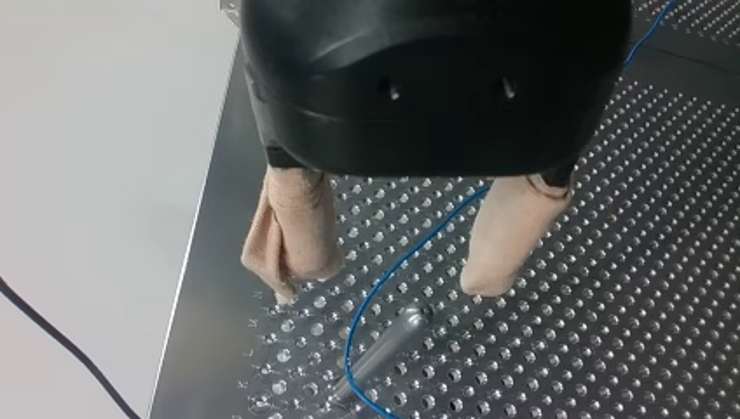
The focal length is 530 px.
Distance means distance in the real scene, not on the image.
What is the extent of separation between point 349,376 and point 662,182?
0.401 meters

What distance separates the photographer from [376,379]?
358mm

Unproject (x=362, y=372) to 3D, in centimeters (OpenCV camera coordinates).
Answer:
(-0.7, 7.8, 28.1)

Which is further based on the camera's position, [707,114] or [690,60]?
[690,60]

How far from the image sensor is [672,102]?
0.600 meters

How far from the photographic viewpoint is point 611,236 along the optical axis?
0.478 metres

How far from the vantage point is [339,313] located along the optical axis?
1.219 feet

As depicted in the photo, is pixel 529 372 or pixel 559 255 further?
pixel 559 255

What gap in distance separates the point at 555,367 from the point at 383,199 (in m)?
0.183

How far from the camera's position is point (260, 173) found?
41.0 centimetres

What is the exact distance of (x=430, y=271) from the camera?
41.3 centimetres

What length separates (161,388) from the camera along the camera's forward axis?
320 millimetres

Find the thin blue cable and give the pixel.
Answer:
(437,229)

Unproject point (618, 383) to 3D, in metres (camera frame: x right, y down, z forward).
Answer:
(0.185, 0.120, 0.407)

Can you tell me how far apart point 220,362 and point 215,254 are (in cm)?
7.6

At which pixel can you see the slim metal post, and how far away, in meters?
[390,344], 0.237 meters

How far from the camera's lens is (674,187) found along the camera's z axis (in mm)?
531

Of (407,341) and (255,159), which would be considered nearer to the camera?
(407,341)

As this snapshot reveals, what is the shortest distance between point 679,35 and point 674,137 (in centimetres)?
18.7
